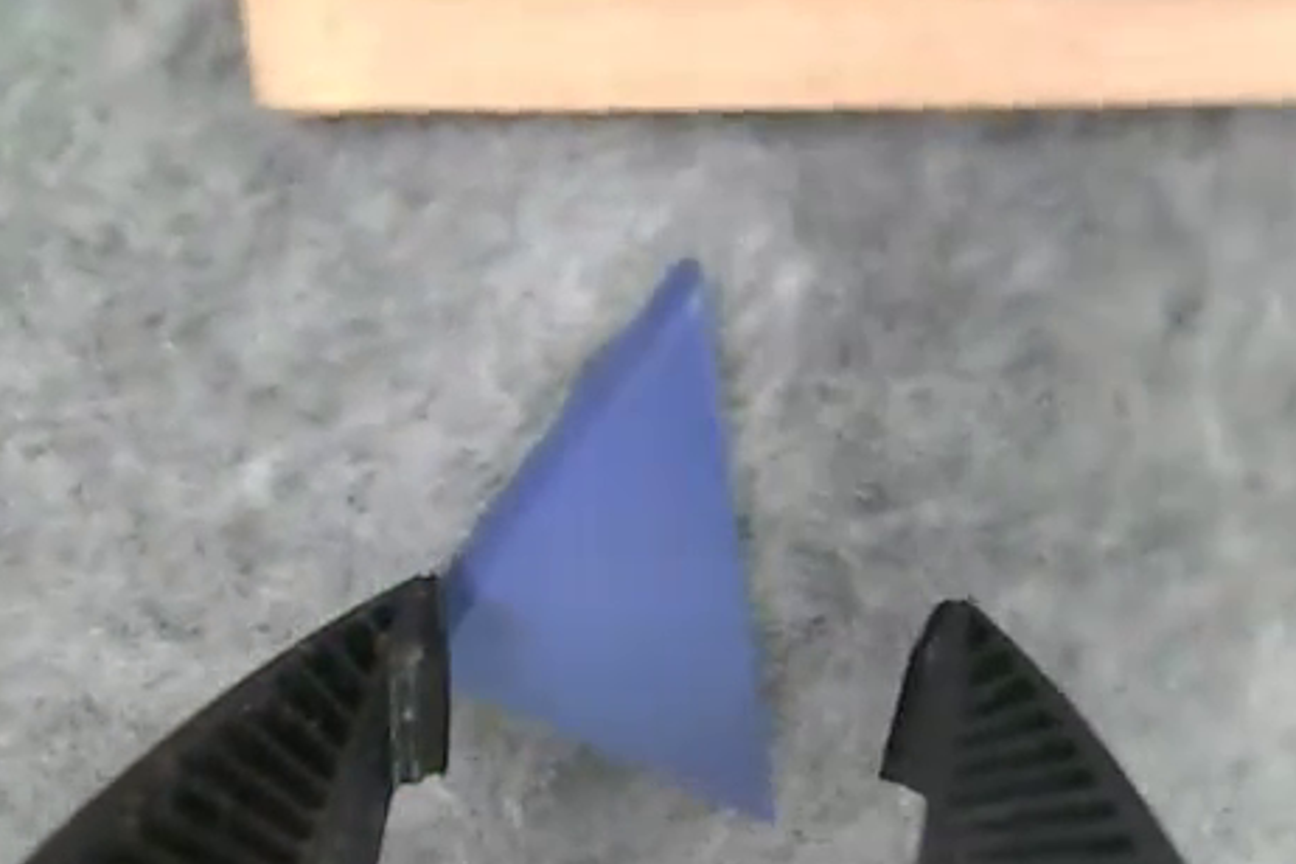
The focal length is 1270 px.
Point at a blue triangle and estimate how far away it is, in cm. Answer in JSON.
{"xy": [596, 593], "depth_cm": 12.2}
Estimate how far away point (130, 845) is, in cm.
9.0
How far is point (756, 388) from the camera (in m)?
0.129
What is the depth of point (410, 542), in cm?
13.5
